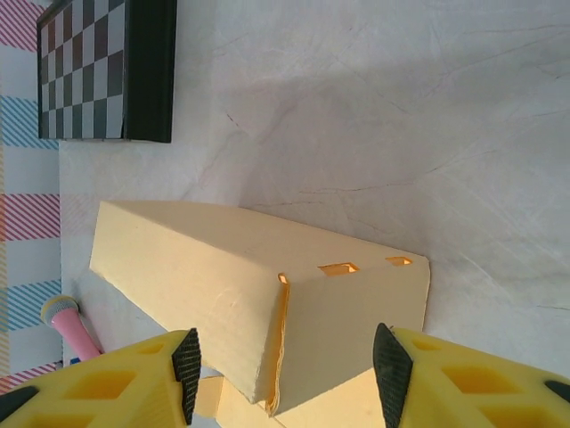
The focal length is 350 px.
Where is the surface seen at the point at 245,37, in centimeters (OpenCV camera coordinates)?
(-2.6, -13.2, 25.8)

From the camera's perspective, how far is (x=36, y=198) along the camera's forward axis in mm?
665

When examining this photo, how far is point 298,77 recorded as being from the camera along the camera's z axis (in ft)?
0.732

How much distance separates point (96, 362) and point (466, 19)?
187 mm

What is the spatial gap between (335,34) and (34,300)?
75.5cm

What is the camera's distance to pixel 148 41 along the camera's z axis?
315 mm

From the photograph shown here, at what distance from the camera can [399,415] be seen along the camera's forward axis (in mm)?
75

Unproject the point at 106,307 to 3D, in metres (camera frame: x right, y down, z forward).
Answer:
(-0.246, 0.129, 0.489)

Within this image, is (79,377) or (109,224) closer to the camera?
(79,377)

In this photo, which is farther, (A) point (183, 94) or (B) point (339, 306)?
(A) point (183, 94)

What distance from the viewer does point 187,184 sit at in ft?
1.059

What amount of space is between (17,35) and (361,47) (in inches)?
28.01

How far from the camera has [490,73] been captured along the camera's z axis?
0.148 metres

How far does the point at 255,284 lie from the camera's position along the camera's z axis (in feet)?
0.338

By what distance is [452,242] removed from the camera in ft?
0.530

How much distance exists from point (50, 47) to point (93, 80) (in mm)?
194

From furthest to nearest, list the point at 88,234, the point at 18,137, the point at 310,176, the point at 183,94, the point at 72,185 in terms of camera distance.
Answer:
the point at 18,137 → the point at 72,185 → the point at 88,234 → the point at 183,94 → the point at 310,176
